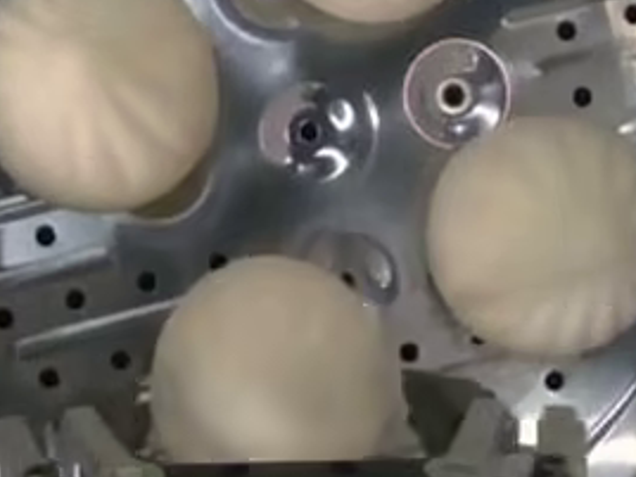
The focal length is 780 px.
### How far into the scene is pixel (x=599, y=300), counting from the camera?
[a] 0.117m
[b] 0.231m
[b] 0.231m

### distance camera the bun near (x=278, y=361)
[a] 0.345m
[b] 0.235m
[b] 0.235m

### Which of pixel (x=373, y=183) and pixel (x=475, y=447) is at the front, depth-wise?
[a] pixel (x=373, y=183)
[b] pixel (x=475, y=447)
[b] pixel (x=475, y=447)

